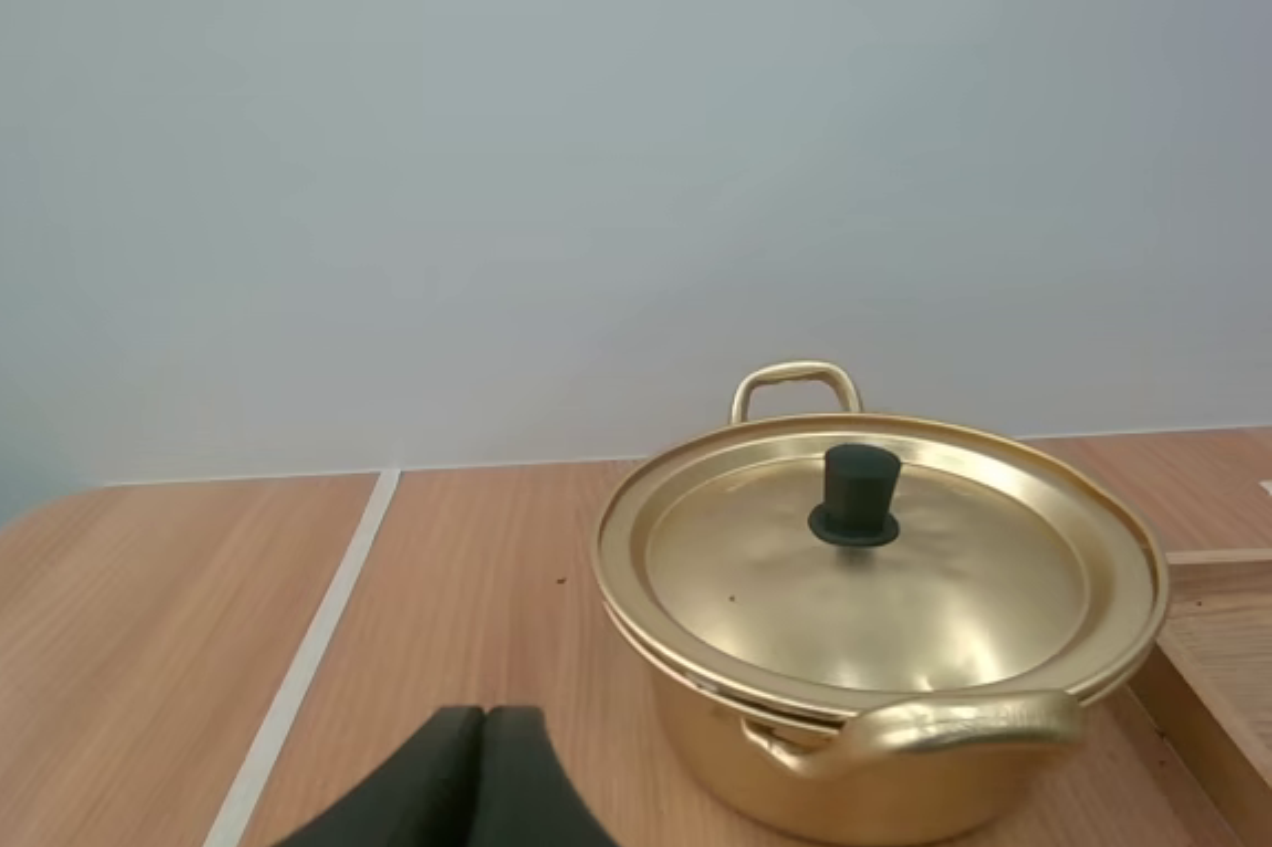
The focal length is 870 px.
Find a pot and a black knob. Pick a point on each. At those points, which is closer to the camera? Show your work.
Pot: at (879, 750), depth ≈ 18.3 cm
Black knob: at (855, 492), depth ≈ 25.5 cm
Depths: 18.3 < 25.5
Answer: pot
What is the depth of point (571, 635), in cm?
35.8
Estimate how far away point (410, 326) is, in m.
0.46
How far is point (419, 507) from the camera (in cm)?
46.1
